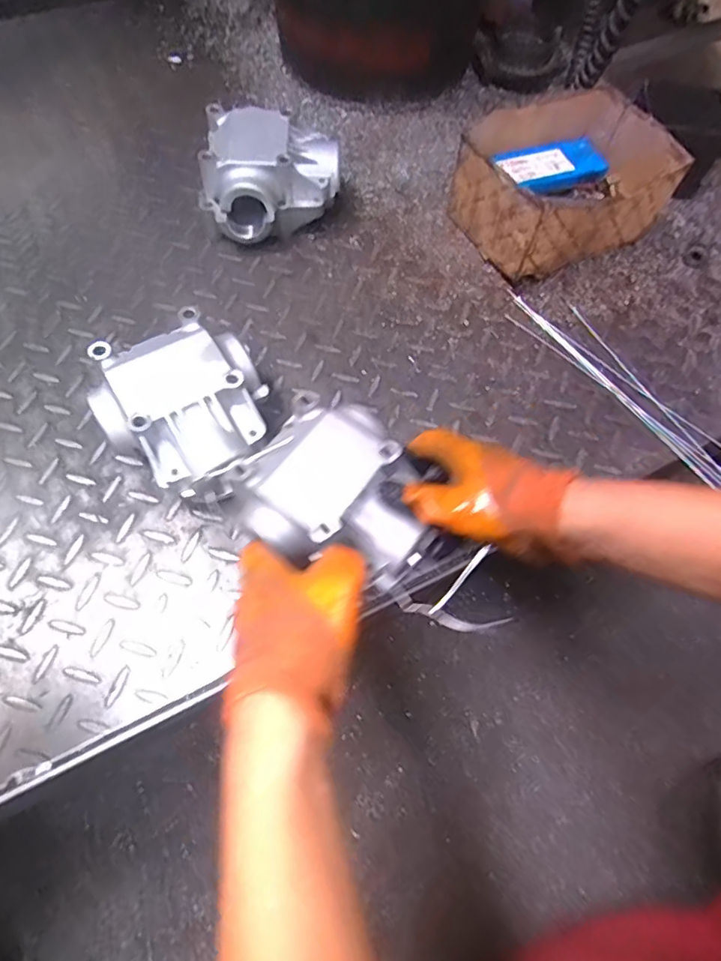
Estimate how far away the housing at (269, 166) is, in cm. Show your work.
Endpoints: (250, 105), (250, 246)
True size ≈ 15.8 cm
Apparent size = 246 - 105 = 141 px
Focal length ≈ 550 px
Distance = focal length * true size / apparent size = 550 * 15.8 / 141 = 61.6 cm
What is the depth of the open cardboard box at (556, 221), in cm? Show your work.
Endpoints: (451, 220), (670, 133)
True size ≈ 26.4 cm
Apparent size = sqrt((670 - 451)^2 + (220 - 133)^2) = 236 px
Distance = focal length * true size / apparent size = 550 * 26.4 / 236 = 61.5 cm
